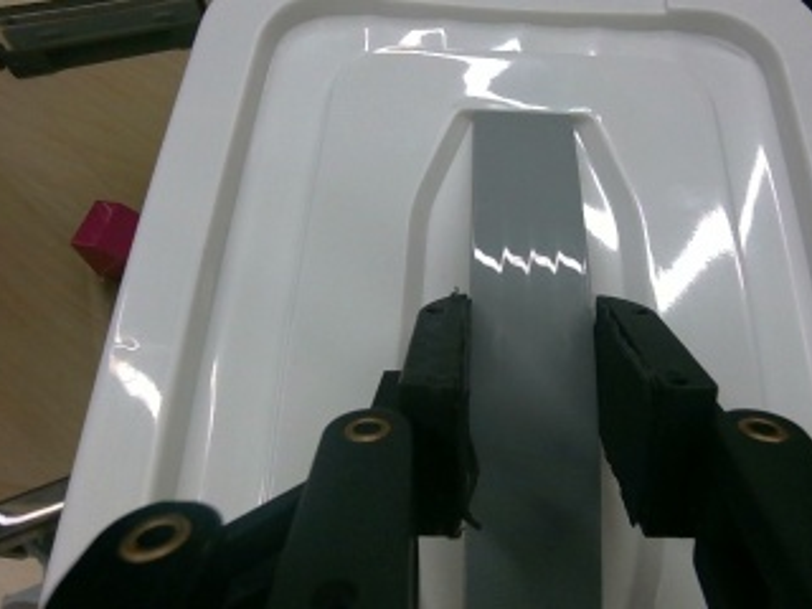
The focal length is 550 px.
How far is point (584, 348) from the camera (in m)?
0.10
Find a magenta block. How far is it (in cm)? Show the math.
Position in the image: (105, 237)
Edge pixels: (93, 269), (115, 204)
Apparent span = sqrt((115 - 93)^2 + (269 - 204)^2) = 69 px
True span: about 3.8 cm
Depth = focal length * true span / apparent span = 550 * 3.8 / 69 = 30.3 cm
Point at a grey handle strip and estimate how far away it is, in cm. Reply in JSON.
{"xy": [523, 277], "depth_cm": 11.3}
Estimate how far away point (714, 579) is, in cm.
7.0
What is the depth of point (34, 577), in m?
0.25
